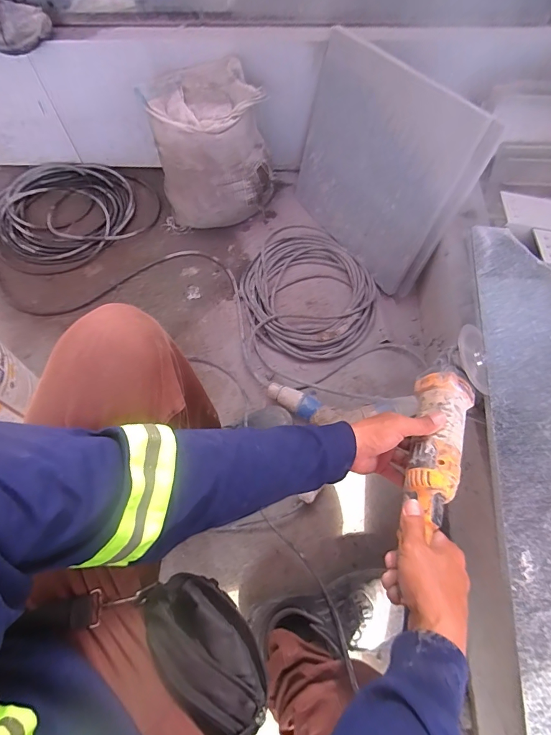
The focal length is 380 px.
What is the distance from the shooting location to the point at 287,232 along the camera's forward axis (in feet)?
3.649

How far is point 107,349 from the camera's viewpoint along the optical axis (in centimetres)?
34.1

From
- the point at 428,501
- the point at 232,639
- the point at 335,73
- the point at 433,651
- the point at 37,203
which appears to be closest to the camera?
the point at 433,651

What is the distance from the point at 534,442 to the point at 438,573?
0.256 metres

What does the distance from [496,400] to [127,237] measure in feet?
3.365

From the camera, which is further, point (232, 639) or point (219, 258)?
point (219, 258)

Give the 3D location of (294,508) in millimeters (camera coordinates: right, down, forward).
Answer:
(37, 277, 744)

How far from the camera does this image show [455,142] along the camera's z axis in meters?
0.713

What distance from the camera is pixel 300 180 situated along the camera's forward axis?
1.133m

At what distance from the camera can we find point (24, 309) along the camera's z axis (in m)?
1.014

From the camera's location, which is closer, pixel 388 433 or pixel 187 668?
pixel 187 668

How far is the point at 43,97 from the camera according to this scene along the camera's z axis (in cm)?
110.0

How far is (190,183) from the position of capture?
39.97 inches

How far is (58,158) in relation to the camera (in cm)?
123.7

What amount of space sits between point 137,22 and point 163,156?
333 millimetres

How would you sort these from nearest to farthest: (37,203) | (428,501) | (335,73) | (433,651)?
(433,651), (428,501), (335,73), (37,203)

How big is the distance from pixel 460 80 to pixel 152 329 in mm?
1064

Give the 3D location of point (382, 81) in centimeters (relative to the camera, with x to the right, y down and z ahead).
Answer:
(23.3, -62.0, 82.5)

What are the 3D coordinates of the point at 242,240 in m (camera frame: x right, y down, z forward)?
(-0.097, -0.369, 1.106)

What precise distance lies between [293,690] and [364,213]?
955mm

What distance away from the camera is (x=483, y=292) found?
2.070 feet

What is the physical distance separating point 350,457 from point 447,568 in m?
0.156

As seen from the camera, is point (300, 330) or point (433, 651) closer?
point (433, 651)
